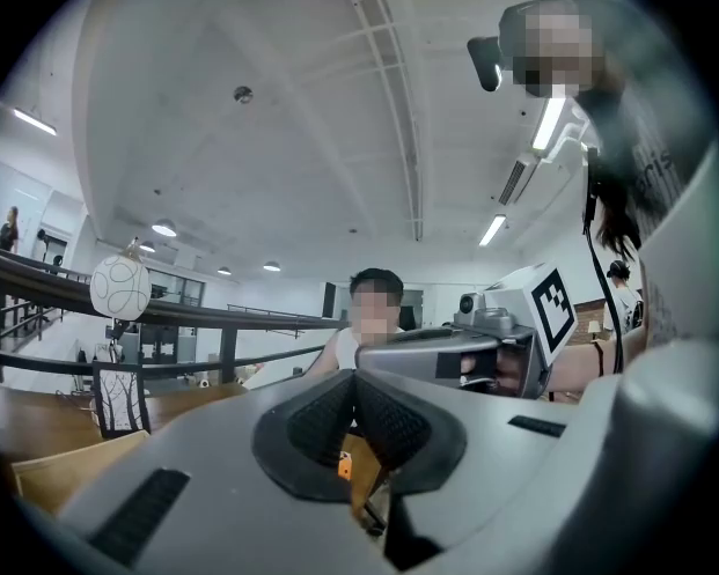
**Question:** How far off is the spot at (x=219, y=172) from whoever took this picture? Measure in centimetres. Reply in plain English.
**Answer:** The spot at (x=219, y=172) lies at roughly 238.6 centimetres from the camera.

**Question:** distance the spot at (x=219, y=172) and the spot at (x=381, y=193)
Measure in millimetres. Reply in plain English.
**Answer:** The estimated distance from the spot at (x=381, y=193) to the spot at (x=219, y=172) is 3194 millimetres.

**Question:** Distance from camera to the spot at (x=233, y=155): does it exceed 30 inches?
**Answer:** Yep.

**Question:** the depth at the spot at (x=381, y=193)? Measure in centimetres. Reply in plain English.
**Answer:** The depth of the spot at (x=381, y=193) is 315.6 centimetres.

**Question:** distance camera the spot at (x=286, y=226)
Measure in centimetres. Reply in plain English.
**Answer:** The spot at (x=286, y=226) is at a depth of 419.5 centimetres.

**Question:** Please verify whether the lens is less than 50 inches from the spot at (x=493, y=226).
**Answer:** Nope.

